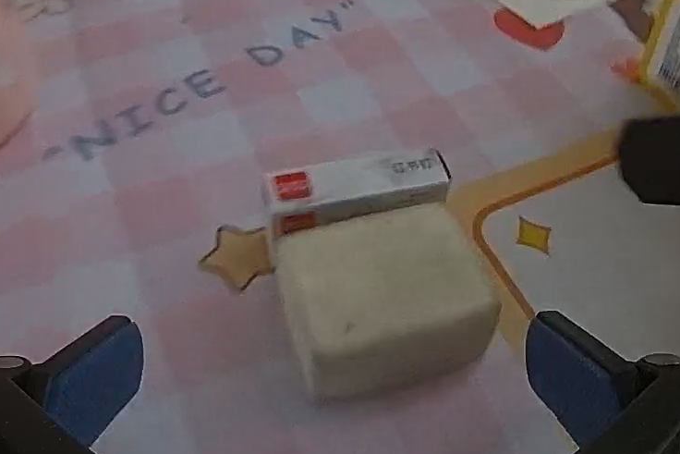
how wide would u say the cream-white eraser block at (x=389, y=297) is
Measure in metres. Leave out the unit.
Answer: 0.055
